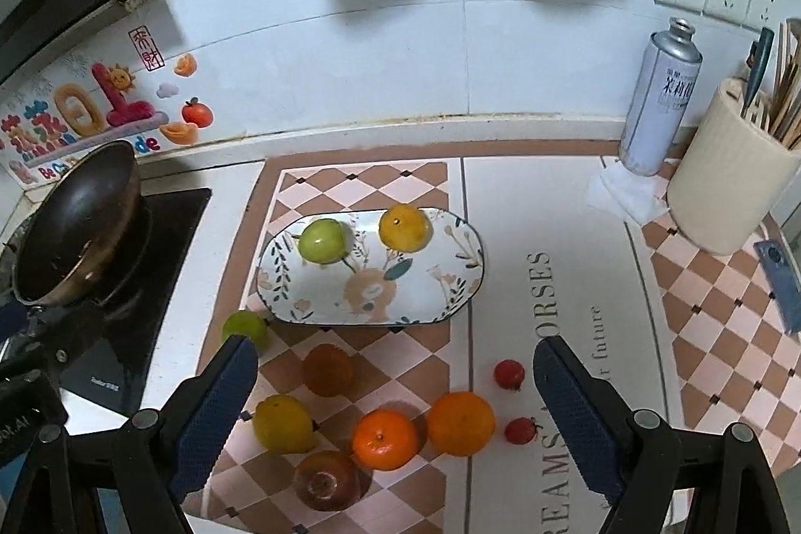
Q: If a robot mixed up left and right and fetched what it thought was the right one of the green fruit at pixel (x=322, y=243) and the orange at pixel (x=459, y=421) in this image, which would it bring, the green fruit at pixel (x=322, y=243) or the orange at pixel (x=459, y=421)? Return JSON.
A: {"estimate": "the green fruit"}
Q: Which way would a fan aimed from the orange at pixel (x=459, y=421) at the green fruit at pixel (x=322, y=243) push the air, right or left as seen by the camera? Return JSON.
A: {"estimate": "left"}
